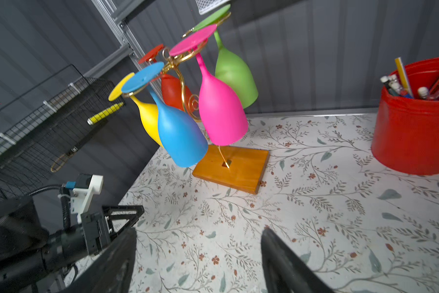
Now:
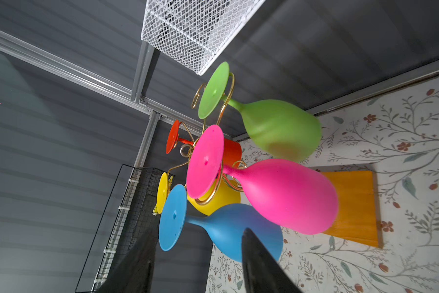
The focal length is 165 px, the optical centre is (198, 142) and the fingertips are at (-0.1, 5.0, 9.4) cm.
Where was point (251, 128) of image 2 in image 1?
[220, 66]
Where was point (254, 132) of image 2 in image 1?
[220, 70]
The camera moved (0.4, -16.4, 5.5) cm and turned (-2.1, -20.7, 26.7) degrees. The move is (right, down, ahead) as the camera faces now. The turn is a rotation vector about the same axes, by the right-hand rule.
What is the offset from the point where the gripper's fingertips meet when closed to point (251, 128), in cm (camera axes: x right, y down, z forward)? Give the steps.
In image 1: (220, 66)
Lens distortion: small
Corrected for the turn = (220, 66) rotated by (2.1, 20.7, -26.7) degrees = (241, 36)
Parallax in y = 36 - 128 = -92 px
Pixels from centre = 36 - 142 = -106 px
Depth = (focal length × move down - pixels from centre × move ahead) / parallax = (165 × (-16.4) - (-106) × 5.5) / (-92) = (-2706 - (-583)) / (-92) = -2123 / (-92) = 23.1 cm
Right of the camera = (x - centre x) × depth / focal length = (251 - 198) × 23.1 / 165 = 7.4 cm
Down from the camera = (y - centre y) × depth / focal length = (128 - 142) × 23.1 / 165 = -2.0 cm
Offset = (right, down, depth) - fingertips = (7.4, -2.0, 23.1) - (-0.1, 5.0, 9.4) = (7.5, -7.0, 13.7) cm
Between the fingers? no
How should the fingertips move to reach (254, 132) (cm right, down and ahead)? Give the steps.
In image 1: (220, 70)
Lens distortion: small
Corrected for the turn = (220, 70) rotated by (2.1, 20.7, -26.7) degrees = (243, 40)
Parallax in y = 40 - 132 = -92 px
Pixels from centre = 40 - 142 = -102 px
Depth = (focal length × move down - pixels from centre × move ahead) / parallax = (165 × (-16.4) - (-102) × 5.5) / (-92) = (-2706 - (-561)) / (-92) = -2145 / (-92) = 23.3 cm
Right of the camera = (x - centre x) × depth / focal length = (254 - 198) × 23.3 / 165 = 7.9 cm
Down from the camera = (y - centre y) × depth / focal length = (132 - 142) × 23.3 / 165 = -1.4 cm
Offset = (right, down, depth) - fingertips = (7.9, -1.4, 23.3) - (-0.1, 5.0, 9.4) = (8.0, -6.4, 13.9) cm
Between the fingers? no
